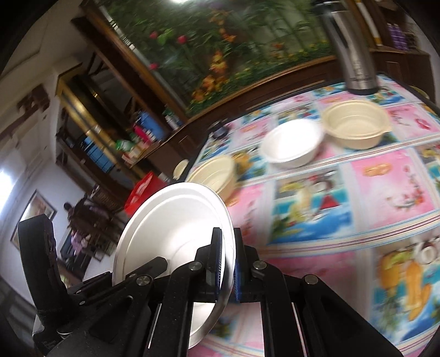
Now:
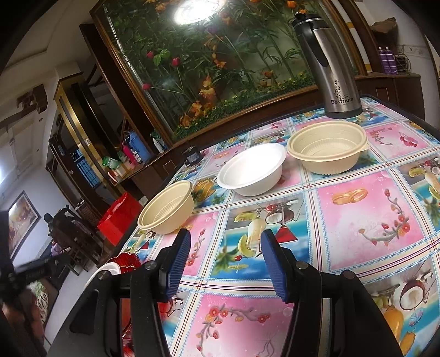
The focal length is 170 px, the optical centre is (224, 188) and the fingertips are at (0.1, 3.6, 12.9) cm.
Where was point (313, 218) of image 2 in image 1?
[349, 187]
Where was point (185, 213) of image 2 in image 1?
[230, 187]
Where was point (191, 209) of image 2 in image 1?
[234, 182]
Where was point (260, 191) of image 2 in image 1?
[300, 163]
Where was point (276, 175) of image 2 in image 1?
[315, 149]
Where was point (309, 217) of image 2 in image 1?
[346, 186]
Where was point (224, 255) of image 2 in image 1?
[279, 222]
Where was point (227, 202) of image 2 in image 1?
[270, 174]
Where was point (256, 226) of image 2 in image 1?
[304, 195]
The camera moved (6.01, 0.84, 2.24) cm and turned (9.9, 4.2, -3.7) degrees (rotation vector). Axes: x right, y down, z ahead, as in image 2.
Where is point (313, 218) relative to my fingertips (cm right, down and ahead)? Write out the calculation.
In image 1: (349, 187)
Lens distortion: too large to triangulate
Estimated depth ~ 18.9 cm
Right of the camera ~ 11.1 cm
Down from the camera ~ 3.7 cm
From the fingertips = (right, down, depth) - fingertips = (11.1, 3.7, 18.9) - (0.1, 3.6, 12.9) = (11.0, 0.1, 6.0) cm
Between the fingers? no
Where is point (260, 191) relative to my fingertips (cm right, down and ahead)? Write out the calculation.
In image 1: (300, 163)
Lens distortion: too large to triangulate
Estimated depth ~ 26.7 cm
Right of the camera = (x - centre x) * depth / focal length = (260 - 224) * 26.7 / 170 = 5.7 cm
Down from the camera = (y - centre y) * depth / focal length = (191 - 188) * 26.7 / 170 = 0.5 cm
From the fingertips = (right, down, depth) - fingertips = (5.7, 0.5, 26.7) - (0.1, 3.6, 12.9) = (5.6, -3.1, 13.8) cm
Between the fingers? no
